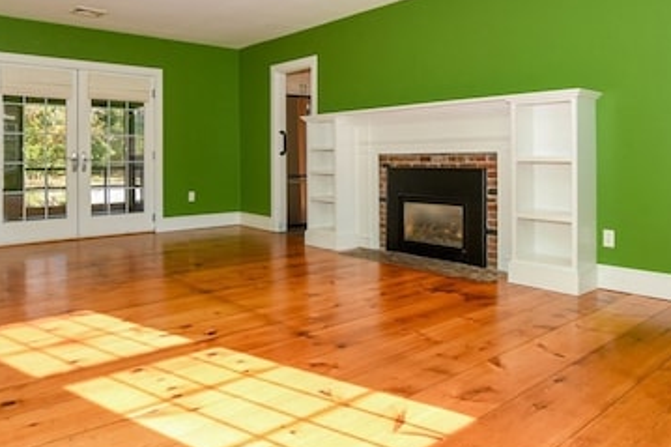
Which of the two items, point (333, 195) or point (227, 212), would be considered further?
point (227, 212)

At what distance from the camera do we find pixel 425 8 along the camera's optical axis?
505 centimetres

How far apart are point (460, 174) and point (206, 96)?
13.1ft

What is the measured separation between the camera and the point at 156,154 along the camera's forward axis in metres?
7.10

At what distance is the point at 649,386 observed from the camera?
2.34 m

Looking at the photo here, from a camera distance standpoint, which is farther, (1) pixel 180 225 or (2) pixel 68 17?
(1) pixel 180 225

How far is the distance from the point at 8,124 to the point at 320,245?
3.55 meters

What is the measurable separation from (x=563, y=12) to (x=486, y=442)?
328 centimetres

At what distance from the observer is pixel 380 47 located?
5.56m

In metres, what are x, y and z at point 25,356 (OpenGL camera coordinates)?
(-1.46, -0.61, -2.89)

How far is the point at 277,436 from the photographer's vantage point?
203 cm

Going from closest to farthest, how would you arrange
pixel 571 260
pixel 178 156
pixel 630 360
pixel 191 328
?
1. pixel 630 360
2. pixel 191 328
3. pixel 571 260
4. pixel 178 156

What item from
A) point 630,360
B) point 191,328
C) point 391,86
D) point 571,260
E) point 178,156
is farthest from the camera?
point 178,156

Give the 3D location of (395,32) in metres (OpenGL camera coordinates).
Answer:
(0.59, 1.87, -5.38)

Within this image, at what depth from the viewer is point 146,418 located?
2209 mm

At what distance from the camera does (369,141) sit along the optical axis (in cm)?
574

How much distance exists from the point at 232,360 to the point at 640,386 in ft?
5.76

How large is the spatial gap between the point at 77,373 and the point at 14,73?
4.71 metres

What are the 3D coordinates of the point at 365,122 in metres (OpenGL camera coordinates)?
(0.31, 1.03, -5.69)

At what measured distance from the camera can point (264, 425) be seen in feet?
6.92

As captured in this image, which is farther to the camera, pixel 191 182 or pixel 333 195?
pixel 191 182

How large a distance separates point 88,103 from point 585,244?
5.49 metres

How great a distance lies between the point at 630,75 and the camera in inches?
145
